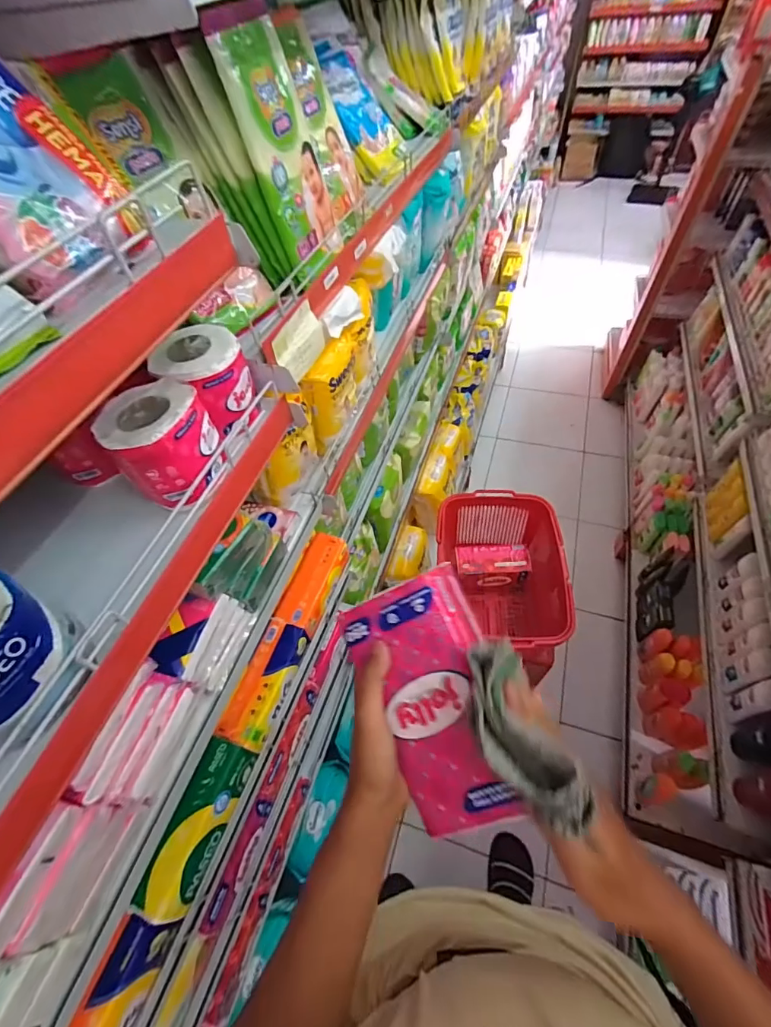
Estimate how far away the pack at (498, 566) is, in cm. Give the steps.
Edges: (456, 566), (531, 565)
Actual span ≈ 20.3 cm
Apparent span = √((531 - 456)² + (566 - 565)²) = 75 px
Focal length ≈ 440 px
Depth = focal length · actual span / apparent span = 440 · 20.3 / 75 = 119.1 cm
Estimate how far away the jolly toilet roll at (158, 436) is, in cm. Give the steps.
Edges: (115, 396), (197, 501)
Actual span ≈ 13.0 cm
Apparent span = √((197 - 115)² + (501 - 396)²) = 133 px
Depth = focal length · actual span / apparent span = 440 · 13.0 / 133 = 43.0 cm
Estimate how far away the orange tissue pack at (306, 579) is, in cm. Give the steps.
Edges: (336, 536), (292, 625)
Actual span ≈ 17.1 cm
Apparent span = √((336 - 292)² + (625 - 536)²) = 99 px
Depth = focal length · actual span / apparent span = 440 · 17.1 / 99 = 76.0 cm
